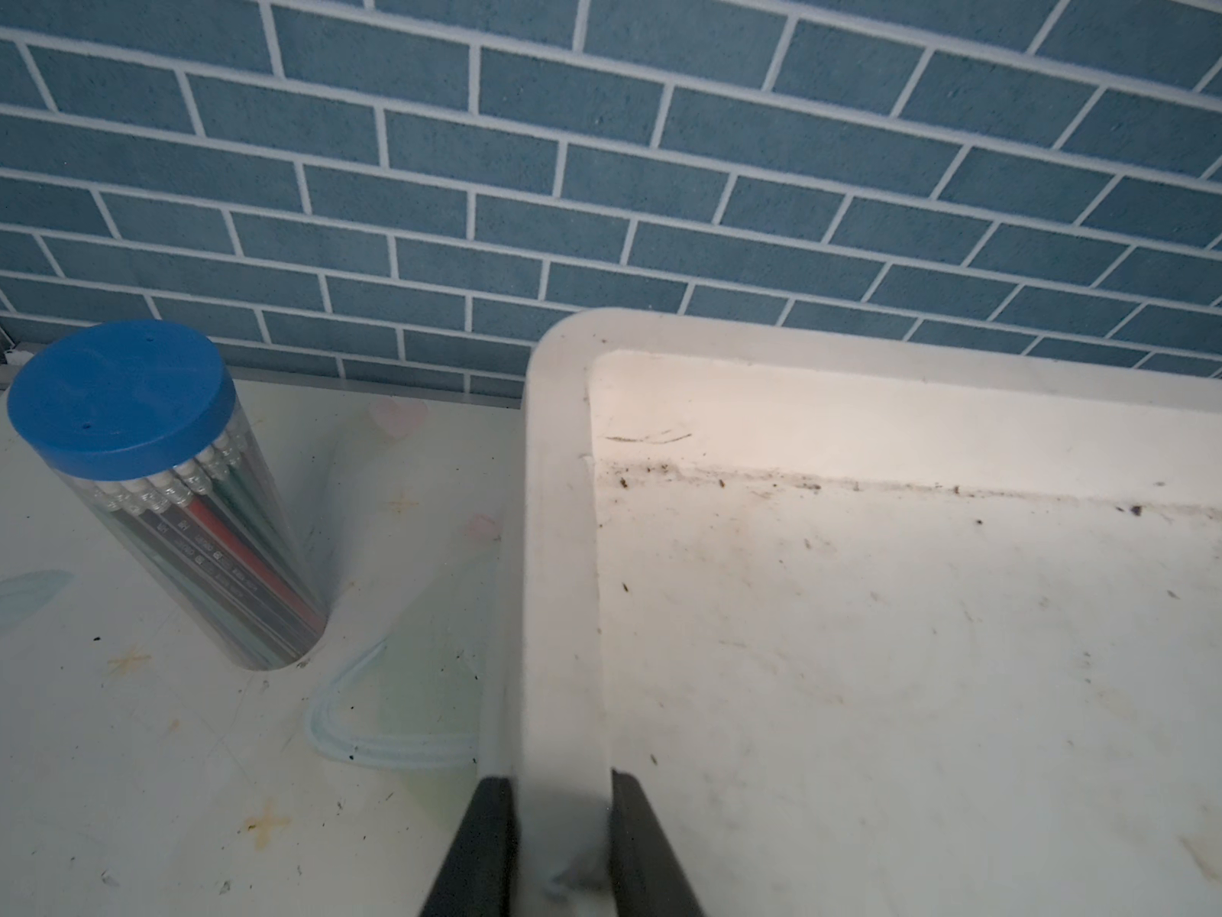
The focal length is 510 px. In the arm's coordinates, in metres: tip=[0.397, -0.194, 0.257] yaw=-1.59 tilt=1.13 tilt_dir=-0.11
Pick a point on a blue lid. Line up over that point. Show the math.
Blue lid: at (121, 399)
Where the gripper would land: (556, 782)
Offset right in the image ≈ -0.151 m
Offset up in the image ≈ 0.122 m
Image right, in the arm's axes = (cos(yaw), sin(yaw)) = (cos(-1.59), sin(-1.59)) = (-0.019, -1.000)
Image up, in the arm's axes = (-sin(yaw), cos(yaw)) = (1.000, -0.019)
Move = offset right × image right + offset up × image up = -0.151 × (-0.019, -1.000) + 0.122 × (1.000, -0.019) = (0.125, 0.149) m
Goal = tip + move = (0.397, -0.194) + (0.125, 0.149) = (0.522, -0.045) m
Length of the move = √(0.125² + 0.149²) = 0.194 m
Lined up already (within 0.02 m)? 0.194 ≥ 0.02, so no
